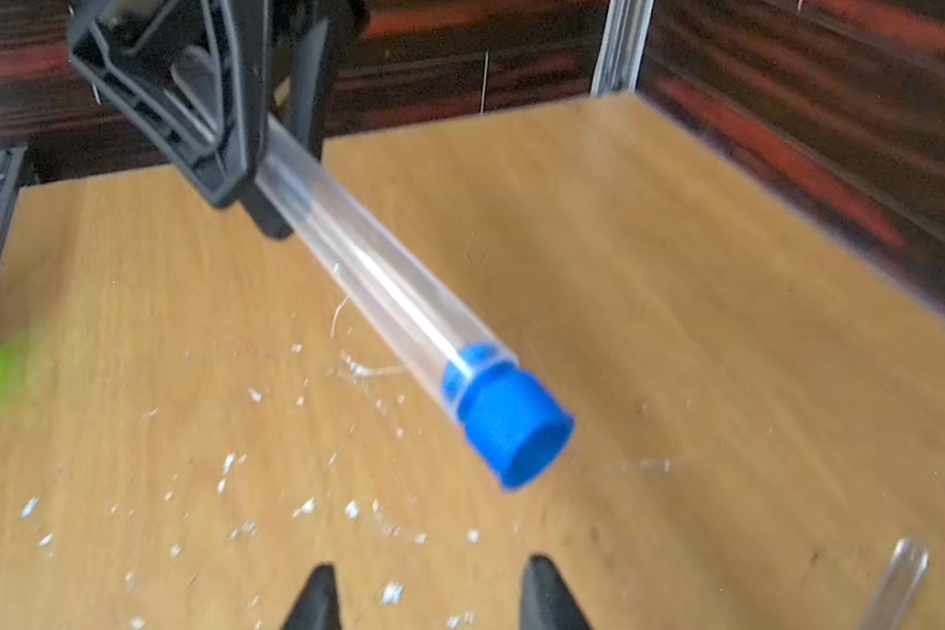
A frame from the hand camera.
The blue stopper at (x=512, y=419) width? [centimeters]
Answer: Close to 2 centimetres.
